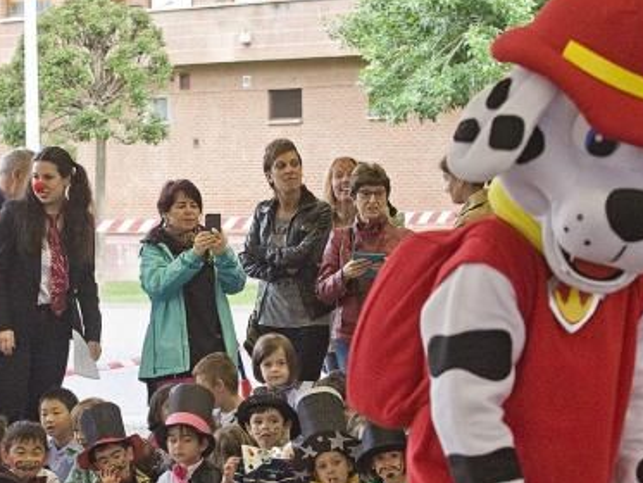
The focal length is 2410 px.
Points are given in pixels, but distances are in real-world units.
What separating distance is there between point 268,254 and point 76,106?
29.7 m

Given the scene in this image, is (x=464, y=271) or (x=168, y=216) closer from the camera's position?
(x=464, y=271)

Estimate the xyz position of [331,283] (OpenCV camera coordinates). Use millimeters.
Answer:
(47, 194, 11072)

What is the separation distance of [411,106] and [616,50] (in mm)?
29345

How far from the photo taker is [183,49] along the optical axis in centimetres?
4294

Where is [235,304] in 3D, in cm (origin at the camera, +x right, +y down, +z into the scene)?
(-101, 74, 2838)

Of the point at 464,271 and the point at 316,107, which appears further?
the point at 316,107

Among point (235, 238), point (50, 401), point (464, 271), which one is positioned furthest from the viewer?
point (235, 238)

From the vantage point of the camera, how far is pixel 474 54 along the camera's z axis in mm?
32891

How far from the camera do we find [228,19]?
42.5 metres

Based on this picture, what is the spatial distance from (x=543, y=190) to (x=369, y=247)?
6248 millimetres

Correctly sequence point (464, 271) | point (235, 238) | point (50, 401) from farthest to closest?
point (235, 238) > point (50, 401) > point (464, 271)

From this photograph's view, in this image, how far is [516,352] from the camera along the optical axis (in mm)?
4814

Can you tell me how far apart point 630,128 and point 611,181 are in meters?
0.11

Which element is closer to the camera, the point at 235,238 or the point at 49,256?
the point at 49,256

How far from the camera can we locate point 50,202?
11.6 metres

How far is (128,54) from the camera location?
40.3 metres

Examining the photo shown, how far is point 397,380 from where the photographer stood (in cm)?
505

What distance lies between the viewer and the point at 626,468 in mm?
4930

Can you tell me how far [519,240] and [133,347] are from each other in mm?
18716

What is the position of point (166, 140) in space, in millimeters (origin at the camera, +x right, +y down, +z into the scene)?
(-2823, -1835, 43922)

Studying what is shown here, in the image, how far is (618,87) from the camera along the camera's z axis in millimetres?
4907

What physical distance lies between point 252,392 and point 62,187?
1.37 meters
